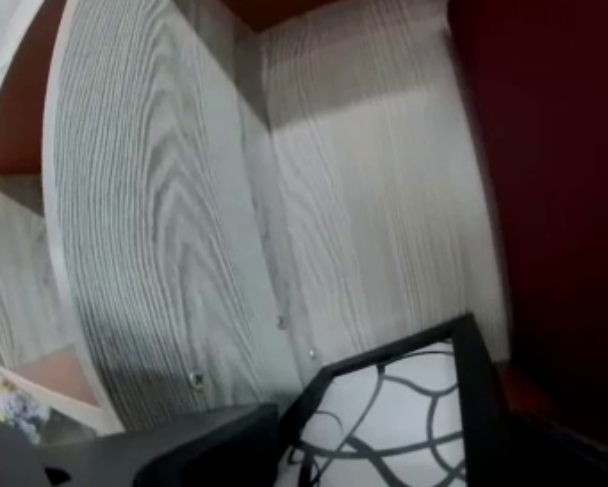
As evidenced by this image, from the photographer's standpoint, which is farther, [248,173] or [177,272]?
[248,173]

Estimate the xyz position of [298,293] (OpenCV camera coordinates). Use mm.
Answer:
(-4, 32, 177)

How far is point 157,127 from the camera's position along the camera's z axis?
108 mm

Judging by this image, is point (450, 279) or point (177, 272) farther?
point (450, 279)

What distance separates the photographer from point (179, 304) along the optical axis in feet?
0.334

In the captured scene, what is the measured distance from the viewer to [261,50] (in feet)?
0.618

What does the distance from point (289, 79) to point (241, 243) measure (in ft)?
0.391

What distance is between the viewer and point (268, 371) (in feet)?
0.440

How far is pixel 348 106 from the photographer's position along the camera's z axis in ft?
0.530

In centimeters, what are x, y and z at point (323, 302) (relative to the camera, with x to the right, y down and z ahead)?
(1.2, 3.8, 17.4)

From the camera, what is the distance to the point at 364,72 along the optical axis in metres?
0.156

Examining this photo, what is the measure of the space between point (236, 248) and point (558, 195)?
5.72 inches

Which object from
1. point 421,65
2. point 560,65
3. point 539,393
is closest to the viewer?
point 560,65

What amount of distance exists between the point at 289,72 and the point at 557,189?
0.178 meters

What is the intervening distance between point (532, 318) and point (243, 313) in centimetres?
14.7

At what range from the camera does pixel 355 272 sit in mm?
164

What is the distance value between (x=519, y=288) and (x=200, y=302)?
0.506 ft

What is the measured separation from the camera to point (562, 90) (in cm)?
5.7

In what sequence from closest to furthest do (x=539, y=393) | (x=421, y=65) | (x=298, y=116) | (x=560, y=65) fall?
(x=560, y=65), (x=539, y=393), (x=421, y=65), (x=298, y=116)

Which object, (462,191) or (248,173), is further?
(248,173)

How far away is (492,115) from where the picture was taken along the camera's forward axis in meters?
0.106

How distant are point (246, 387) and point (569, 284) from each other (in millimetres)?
149

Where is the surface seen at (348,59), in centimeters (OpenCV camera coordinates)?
(2.2, -12.0, 16.0)
